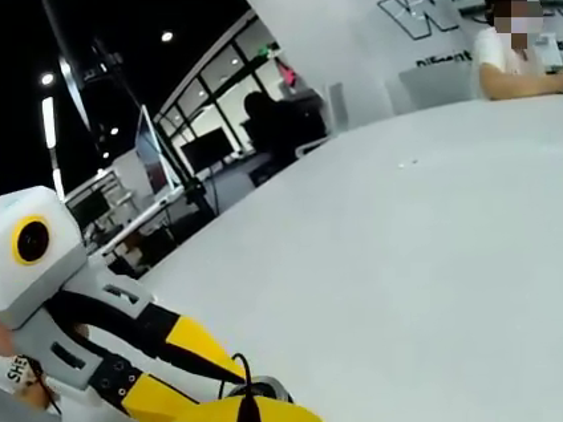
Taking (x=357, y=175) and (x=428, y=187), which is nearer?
(x=428, y=187)

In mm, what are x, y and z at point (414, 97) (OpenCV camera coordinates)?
(768, -672, 1392)

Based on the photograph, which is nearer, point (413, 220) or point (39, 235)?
point (39, 235)

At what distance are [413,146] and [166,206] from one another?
562mm

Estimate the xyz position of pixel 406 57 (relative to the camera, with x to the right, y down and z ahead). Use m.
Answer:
(0.999, -1.232, 1.813)

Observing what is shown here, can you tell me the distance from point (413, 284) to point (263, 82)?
3.482 metres

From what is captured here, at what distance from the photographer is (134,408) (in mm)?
89

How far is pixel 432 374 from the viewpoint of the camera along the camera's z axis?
11.3 cm

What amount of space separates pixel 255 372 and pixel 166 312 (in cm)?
8.0

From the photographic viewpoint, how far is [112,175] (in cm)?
414.8

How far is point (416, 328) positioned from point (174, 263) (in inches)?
18.80

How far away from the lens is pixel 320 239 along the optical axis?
0.323m

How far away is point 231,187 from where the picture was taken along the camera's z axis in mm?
2076

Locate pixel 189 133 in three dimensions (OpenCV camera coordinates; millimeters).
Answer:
(-1439, -1293, 4244)

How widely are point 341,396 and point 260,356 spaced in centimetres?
7.6

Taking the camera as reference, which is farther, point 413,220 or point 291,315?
point 413,220

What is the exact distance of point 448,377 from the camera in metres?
0.107

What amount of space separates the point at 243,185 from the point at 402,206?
184.8cm

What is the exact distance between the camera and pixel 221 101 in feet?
12.138

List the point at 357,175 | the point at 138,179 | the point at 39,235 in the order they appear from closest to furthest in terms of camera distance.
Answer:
the point at 39,235, the point at 357,175, the point at 138,179

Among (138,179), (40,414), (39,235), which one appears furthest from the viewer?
(138,179)

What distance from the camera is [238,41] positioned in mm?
3057

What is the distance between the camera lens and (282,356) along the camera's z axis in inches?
6.98
